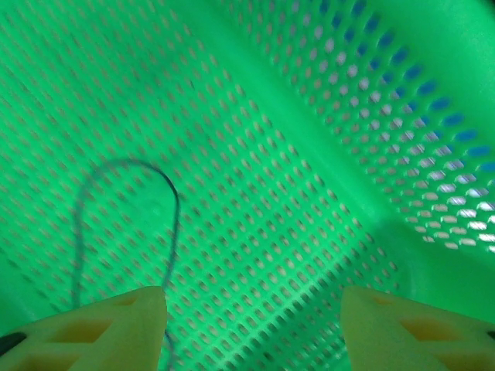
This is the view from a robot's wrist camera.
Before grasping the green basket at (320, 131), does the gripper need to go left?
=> nope
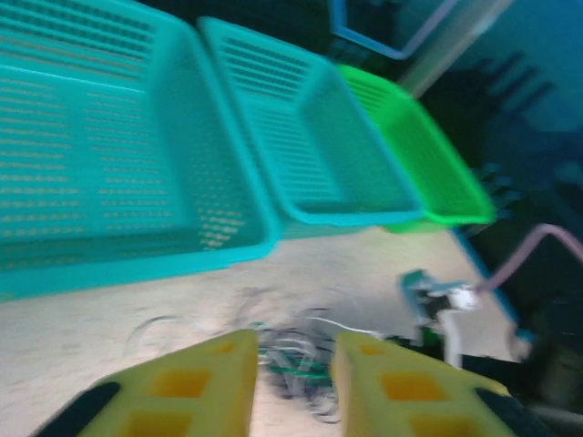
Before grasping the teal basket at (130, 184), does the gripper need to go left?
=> yep
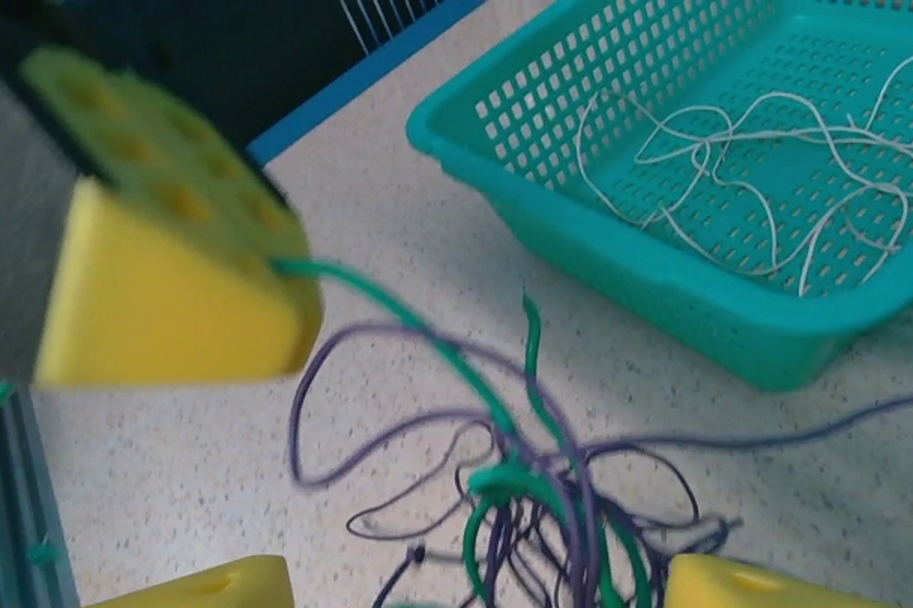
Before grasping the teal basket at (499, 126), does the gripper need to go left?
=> nope
